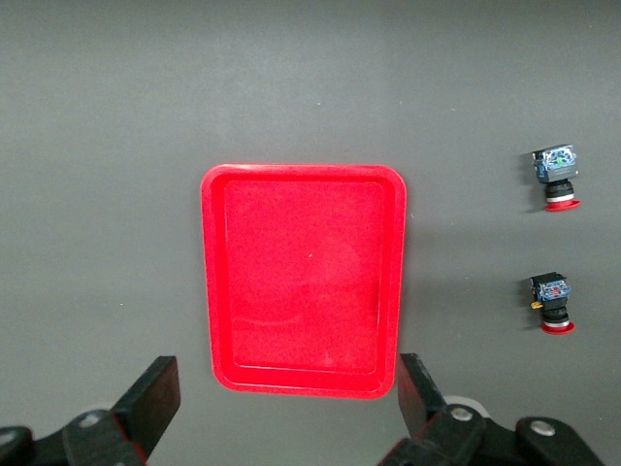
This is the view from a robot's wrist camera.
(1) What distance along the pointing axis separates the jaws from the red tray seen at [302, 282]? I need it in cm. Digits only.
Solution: 36.6
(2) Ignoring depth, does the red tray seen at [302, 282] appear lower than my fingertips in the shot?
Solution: no
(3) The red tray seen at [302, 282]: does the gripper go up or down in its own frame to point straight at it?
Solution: down
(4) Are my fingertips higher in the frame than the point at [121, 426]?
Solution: yes
